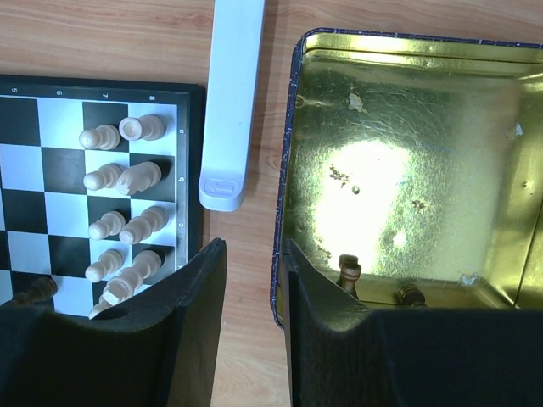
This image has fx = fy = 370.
<question>Calculate the distance from the surface at x=368, y=188 to the surface at x=280, y=51.
(A) 107 millimeters
(B) 50 millimeters</question>
<answer>A</answer>
<question>Verify: the surface at x=151, y=320 has smaller depth from the camera than the surface at x=60, y=53.
(A) No
(B) Yes</question>
<answer>B</answer>
<question>What's the depth of the surface at x=372, y=225 in this frame?
(A) 252 millimeters
(B) 38 millimeters
(C) 134 millimeters
(D) 71 millimeters</question>
<answer>A</answer>
<question>What distance is the surface at x=456, y=239 from the camera at?
(A) 250 millimeters
(B) 407 millimeters</question>
<answer>A</answer>
